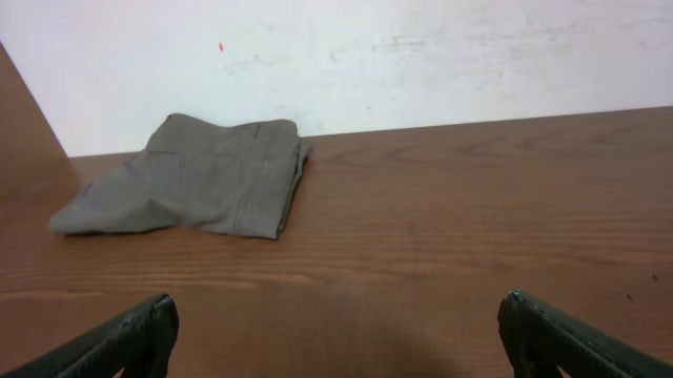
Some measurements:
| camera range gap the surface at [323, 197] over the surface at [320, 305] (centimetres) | 13.7 |
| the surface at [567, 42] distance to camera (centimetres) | 51.1 |
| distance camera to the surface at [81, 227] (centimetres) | 39.9 |
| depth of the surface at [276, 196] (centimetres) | 40.3 |
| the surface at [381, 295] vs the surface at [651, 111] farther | surface at [651, 111] |
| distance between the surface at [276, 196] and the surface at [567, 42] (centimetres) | 49.1 |
